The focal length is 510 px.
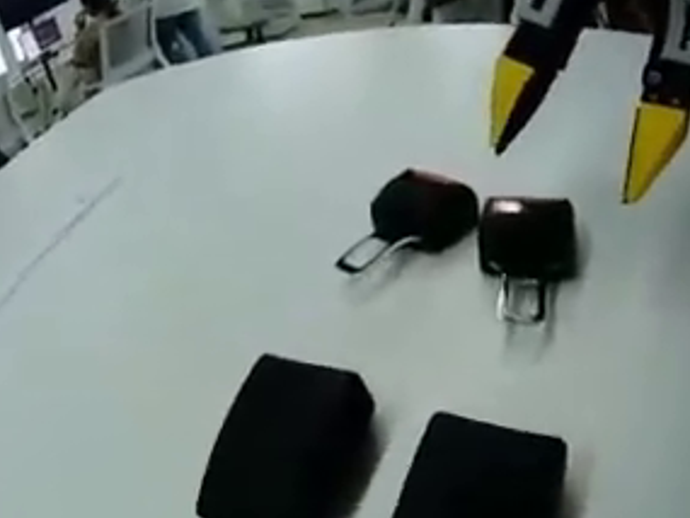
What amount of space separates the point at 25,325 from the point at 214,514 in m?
0.289

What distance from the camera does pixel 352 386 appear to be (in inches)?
7.68

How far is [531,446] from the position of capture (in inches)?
5.89

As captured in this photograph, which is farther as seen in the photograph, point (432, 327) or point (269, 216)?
point (269, 216)

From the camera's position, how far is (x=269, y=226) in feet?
1.167

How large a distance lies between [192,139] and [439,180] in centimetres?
34.4

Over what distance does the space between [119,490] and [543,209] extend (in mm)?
259

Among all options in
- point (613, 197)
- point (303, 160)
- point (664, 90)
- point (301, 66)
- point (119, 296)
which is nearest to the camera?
point (664, 90)

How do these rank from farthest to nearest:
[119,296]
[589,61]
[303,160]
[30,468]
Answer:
[589,61] → [303,160] → [119,296] → [30,468]

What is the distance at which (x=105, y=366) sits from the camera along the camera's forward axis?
0.959 feet

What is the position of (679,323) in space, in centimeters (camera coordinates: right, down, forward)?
(16.0, 2.6, 20.8)

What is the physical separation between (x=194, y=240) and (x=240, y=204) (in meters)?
0.046

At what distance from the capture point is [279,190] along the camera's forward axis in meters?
0.392

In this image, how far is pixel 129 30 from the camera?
2.551m

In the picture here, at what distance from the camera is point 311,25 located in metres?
3.634

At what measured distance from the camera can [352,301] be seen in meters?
0.275

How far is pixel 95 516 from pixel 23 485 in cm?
7.2

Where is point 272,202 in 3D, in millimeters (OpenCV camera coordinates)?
(-55, -43, 381)

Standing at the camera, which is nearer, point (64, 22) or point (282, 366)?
point (282, 366)

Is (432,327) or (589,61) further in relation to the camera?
(589,61)

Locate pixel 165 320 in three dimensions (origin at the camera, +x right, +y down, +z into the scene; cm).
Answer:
(-11.4, 3.5, 30.8)

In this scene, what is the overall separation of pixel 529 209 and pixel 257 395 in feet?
0.534

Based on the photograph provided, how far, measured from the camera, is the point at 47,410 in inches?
10.99
